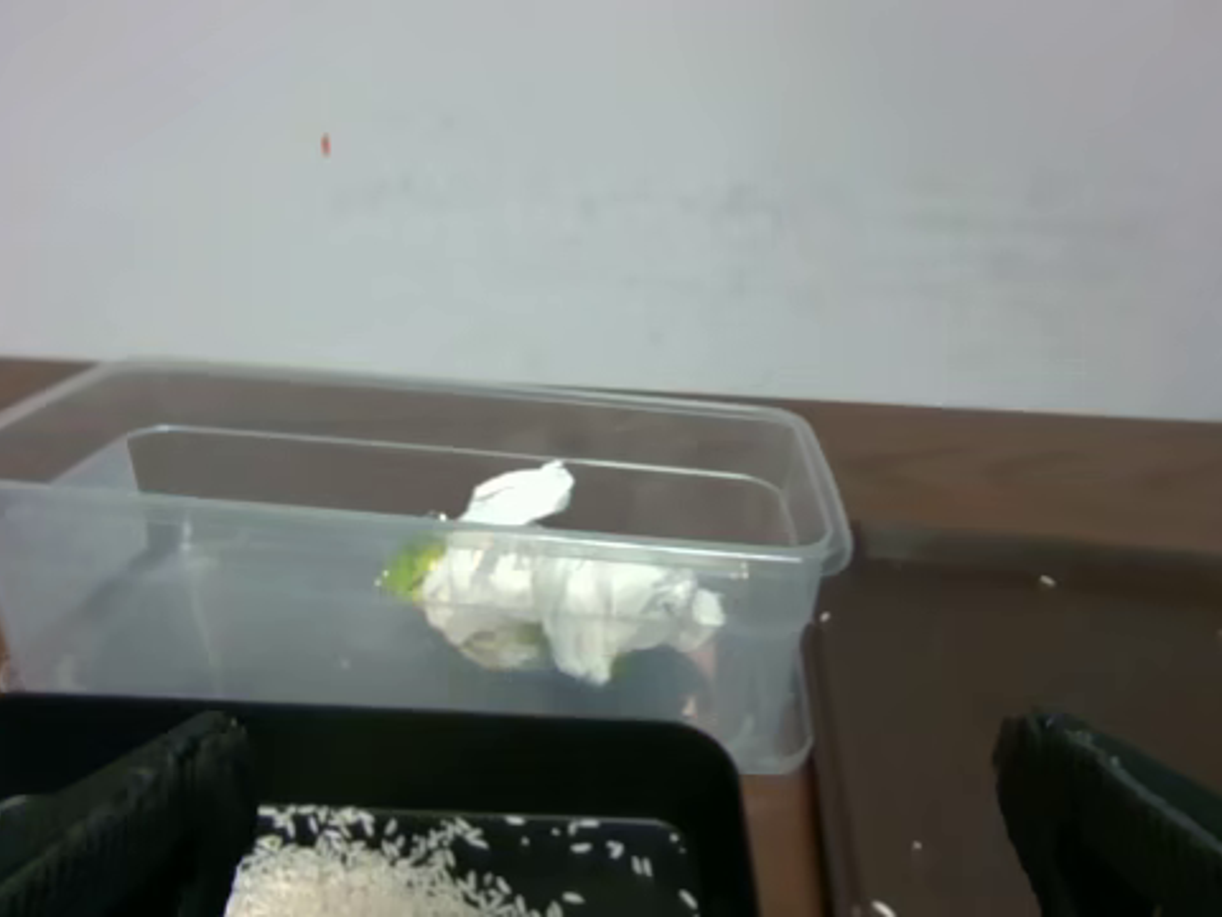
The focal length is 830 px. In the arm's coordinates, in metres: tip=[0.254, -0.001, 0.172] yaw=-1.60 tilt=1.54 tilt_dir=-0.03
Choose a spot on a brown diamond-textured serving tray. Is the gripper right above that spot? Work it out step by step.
Brown diamond-textured serving tray: at (1218, 661)
Going straight down, the gripper lands: below the image
Offset right in the image: about 0.298 m
Offset up in the image: about 0.234 m
Image right, in the arm's axes = (cos(yaw), sin(yaw)) = (cos(-1.60), sin(-1.60)) = (-0.029, -1.000)
Image up, in the arm's axes = (-sin(yaw), cos(yaw)) = (1.000, -0.029)
Move = offset right * image right + offset up * image up = 0.298 * (-0.029, -1.000) + 0.234 * (1.000, -0.029) = (0.225, -0.305) m
New position = tip + move = (0.254, -0.001) + (0.225, -0.305) = (0.479, -0.306) m
Length of the move = sqrt(0.225^2 + (-0.305)^2) = 0.379 m
Lined up (within 0.02 m)? 0.379 >= 0.02, so no
